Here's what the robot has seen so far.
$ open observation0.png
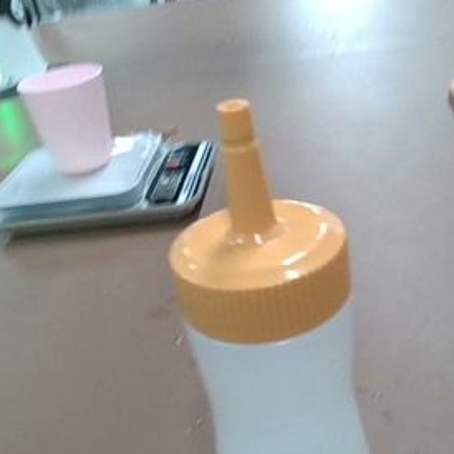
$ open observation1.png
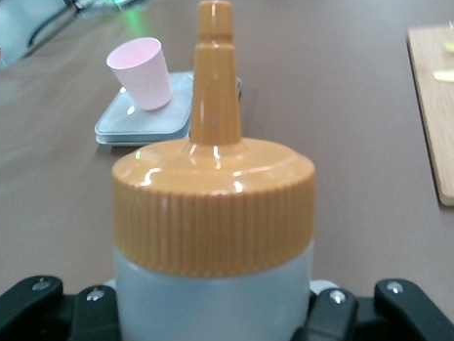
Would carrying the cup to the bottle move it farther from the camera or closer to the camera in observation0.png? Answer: Closer.
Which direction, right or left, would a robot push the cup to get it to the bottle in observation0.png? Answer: Right.
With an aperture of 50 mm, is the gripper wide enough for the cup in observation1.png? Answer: No.
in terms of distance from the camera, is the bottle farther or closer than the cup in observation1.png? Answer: Closer.
